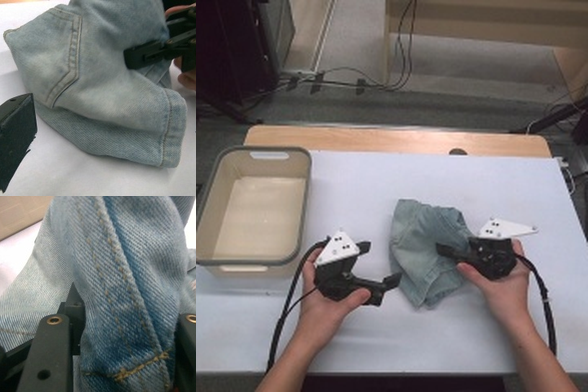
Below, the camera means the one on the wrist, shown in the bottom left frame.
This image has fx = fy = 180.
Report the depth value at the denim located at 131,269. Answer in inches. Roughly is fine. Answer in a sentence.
Seen from the camera, the denim located at 131,269 lies at a depth of 3 in.
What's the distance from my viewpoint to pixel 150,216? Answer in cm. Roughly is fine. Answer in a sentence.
The z-distance from the camera to pixel 150,216 is 7 cm.
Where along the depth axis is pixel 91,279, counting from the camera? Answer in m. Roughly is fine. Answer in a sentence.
Pixel 91,279 has a depth from the camera of 0.07 m.
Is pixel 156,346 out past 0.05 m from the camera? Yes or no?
yes
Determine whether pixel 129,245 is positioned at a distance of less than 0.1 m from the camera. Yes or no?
yes
